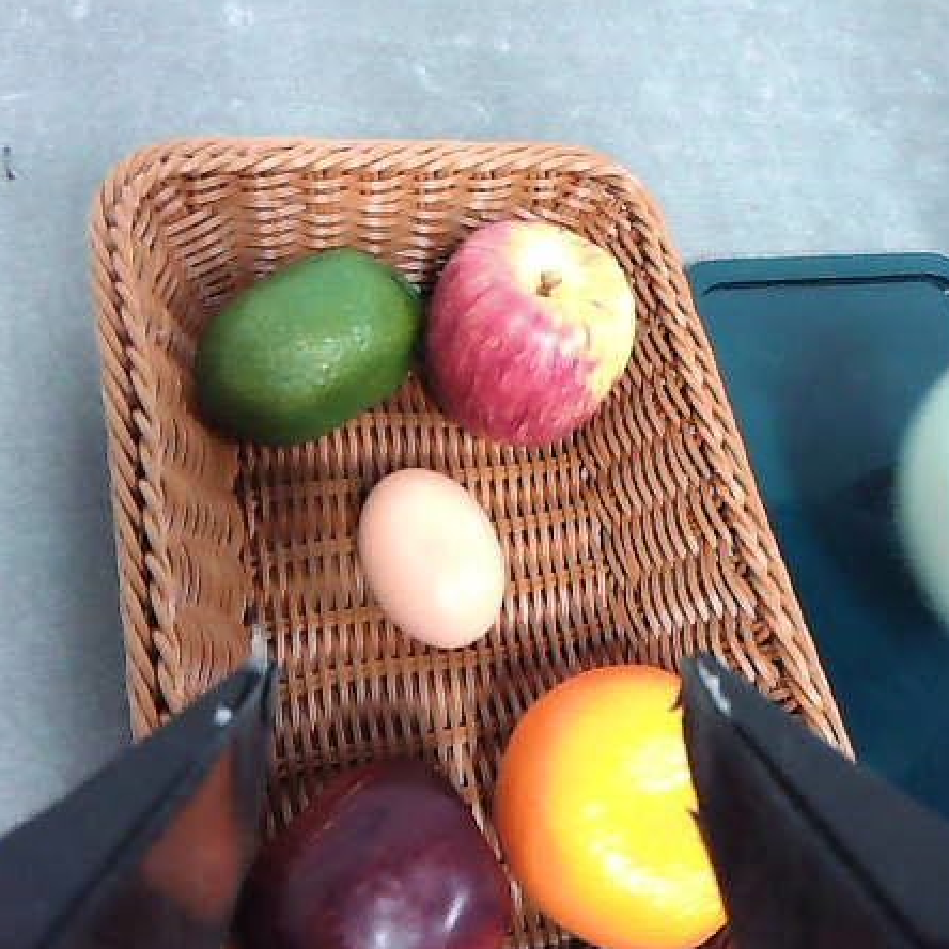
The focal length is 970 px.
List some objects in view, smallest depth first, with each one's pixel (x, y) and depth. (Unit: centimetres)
1. brown egg: [432, 561], 29.9 cm
2. green avocado: [325, 336], 30.3 cm
3. red apple: [531, 325], 30.6 cm
4. brown wicker basket: [644, 535], 34.4 cm

